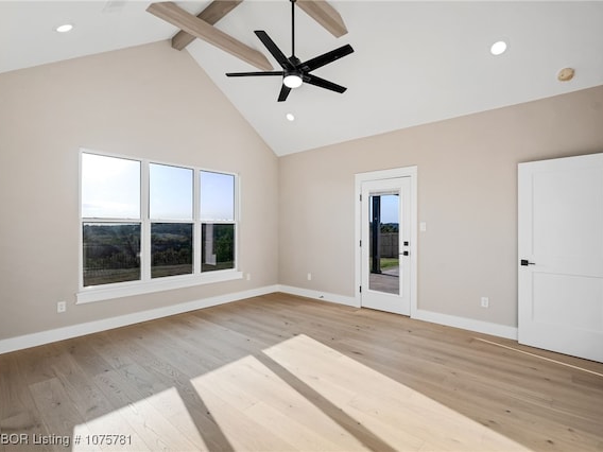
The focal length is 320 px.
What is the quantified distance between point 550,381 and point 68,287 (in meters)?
5.18

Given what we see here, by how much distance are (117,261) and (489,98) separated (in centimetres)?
524

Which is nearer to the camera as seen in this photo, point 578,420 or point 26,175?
point 578,420

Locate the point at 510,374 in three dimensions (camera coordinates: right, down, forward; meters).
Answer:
(1.94, 1.38, 2.94)

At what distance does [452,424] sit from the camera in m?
2.20

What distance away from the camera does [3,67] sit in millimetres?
3349

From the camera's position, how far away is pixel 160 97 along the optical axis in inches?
187

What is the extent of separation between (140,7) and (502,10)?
367 centimetres

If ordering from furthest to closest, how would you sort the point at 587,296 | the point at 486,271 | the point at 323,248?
the point at 323,248
the point at 486,271
the point at 587,296

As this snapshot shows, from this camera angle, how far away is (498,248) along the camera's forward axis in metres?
3.91

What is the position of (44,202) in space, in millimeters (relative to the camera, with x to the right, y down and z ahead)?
(-2966, -275, 3732)

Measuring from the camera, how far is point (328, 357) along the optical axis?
333 cm

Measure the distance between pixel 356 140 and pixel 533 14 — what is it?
9.04 feet

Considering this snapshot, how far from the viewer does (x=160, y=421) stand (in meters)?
2.28

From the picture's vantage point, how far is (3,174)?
3.46 metres

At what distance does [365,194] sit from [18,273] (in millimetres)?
4614

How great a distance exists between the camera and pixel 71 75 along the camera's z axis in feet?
12.8

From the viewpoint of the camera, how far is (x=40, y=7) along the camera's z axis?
2686mm

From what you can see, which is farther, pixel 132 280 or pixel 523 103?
pixel 132 280

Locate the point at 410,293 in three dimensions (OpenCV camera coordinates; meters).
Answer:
(1.61, 1.00, 4.68)

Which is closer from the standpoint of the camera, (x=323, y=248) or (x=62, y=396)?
(x=62, y=396)

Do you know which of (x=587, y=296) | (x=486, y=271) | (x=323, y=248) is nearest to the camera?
(x=587, y=296)

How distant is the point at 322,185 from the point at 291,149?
1.01 meters
